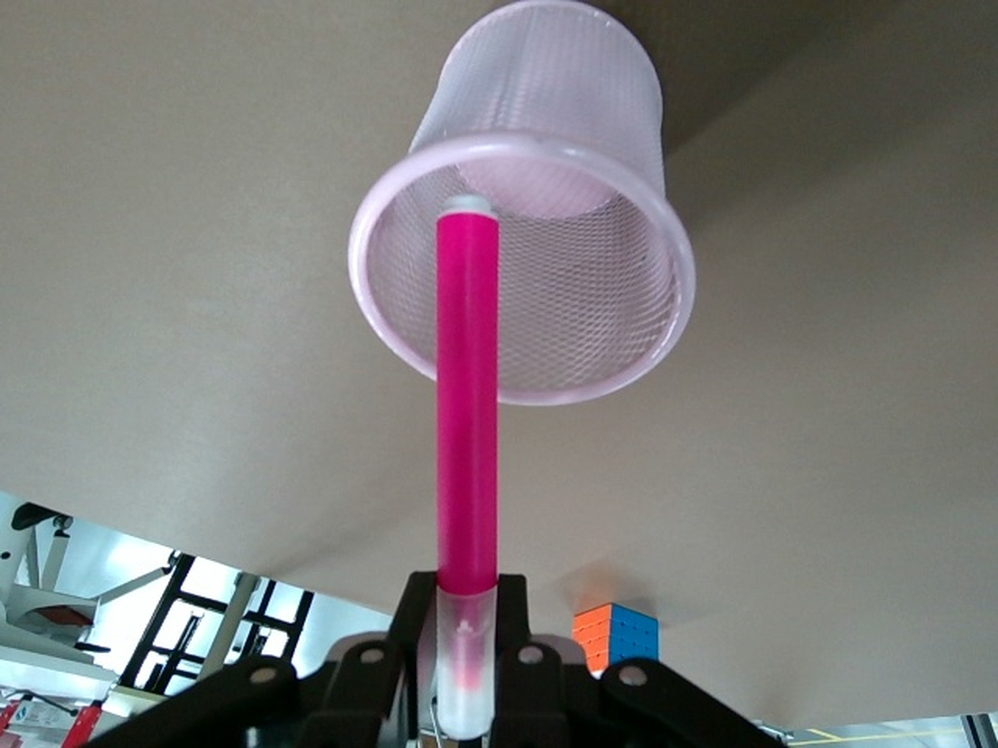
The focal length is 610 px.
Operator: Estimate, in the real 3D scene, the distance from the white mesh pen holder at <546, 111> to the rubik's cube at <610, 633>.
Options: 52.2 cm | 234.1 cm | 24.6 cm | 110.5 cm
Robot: 52.2 cm
